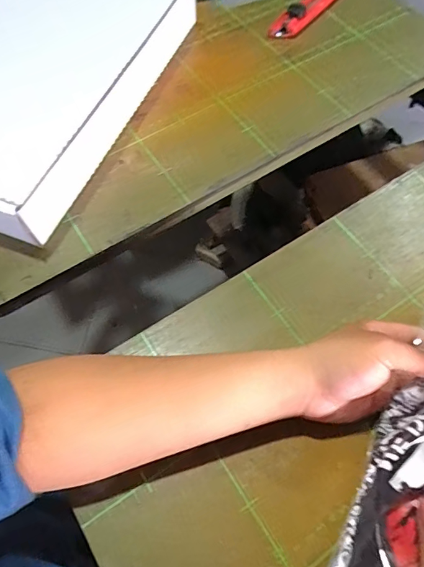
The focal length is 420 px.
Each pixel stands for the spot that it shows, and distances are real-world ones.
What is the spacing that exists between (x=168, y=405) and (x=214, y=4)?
0.542 meters

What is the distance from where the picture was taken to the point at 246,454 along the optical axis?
29.6cm

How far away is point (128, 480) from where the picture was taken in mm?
290

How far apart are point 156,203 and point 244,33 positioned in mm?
288

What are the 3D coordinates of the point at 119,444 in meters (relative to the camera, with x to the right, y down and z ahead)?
(-0.056, 0.097, 0.252)

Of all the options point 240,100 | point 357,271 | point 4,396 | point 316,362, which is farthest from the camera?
point 240,100

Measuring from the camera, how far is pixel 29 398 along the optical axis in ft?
0.811

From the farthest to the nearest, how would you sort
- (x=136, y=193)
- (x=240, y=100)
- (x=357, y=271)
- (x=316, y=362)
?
(x=240, y=100) → (x=136, y=193) → (x=357, y=271) → (x=316, y=362)

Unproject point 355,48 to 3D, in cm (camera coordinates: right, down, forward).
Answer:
(17.9, -29.4, 52.3)

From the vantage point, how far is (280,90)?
0.489 m

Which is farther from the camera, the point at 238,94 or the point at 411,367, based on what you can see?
the point at 238,94

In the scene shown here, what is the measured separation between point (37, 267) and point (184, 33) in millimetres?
353

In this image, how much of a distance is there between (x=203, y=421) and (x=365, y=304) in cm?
17.6

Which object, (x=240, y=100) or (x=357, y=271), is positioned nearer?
(x=357, y=271)

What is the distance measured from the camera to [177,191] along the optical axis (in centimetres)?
41.2

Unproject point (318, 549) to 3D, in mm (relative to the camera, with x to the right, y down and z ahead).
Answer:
(70, 174, 270)

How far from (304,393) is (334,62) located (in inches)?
16.82

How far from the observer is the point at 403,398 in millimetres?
287

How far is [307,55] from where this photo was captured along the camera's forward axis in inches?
20.32

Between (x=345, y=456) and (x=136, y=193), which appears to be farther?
(x=136, y=193)

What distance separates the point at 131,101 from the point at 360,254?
0.941 feet

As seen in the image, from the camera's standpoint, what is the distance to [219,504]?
284 millimetres

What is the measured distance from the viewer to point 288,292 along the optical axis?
359 mm
